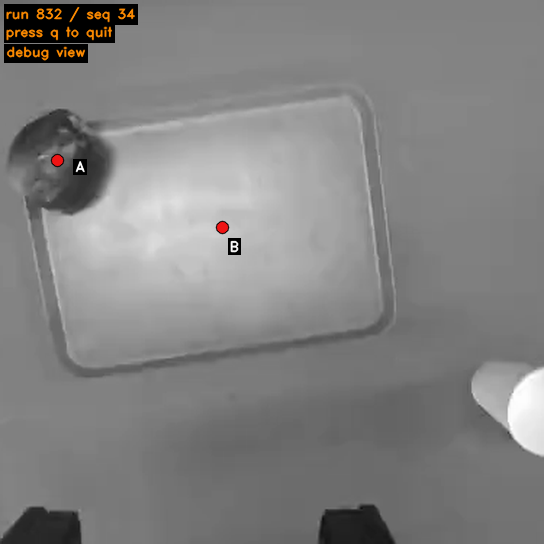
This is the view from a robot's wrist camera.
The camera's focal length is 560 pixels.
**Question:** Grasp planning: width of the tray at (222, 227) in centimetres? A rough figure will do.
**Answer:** 25 centimetres

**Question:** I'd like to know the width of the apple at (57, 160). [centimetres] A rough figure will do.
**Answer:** 9 centimetres

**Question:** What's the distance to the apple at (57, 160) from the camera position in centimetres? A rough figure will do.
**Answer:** 51 centimetres

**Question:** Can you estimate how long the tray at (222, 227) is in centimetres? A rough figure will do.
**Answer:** 36 centimetres

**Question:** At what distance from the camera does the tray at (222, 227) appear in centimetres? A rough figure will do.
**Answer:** 56 centimetres

